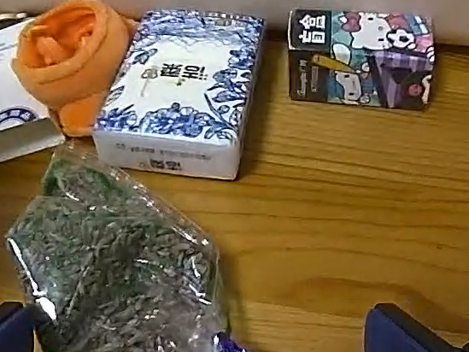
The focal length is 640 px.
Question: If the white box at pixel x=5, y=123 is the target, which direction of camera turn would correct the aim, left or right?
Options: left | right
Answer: left

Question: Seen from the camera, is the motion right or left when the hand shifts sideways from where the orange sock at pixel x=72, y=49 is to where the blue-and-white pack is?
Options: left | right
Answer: right

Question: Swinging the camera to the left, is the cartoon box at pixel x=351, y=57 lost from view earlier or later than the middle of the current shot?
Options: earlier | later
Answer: earlier

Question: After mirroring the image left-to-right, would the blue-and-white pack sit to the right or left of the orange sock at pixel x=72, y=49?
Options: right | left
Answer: left

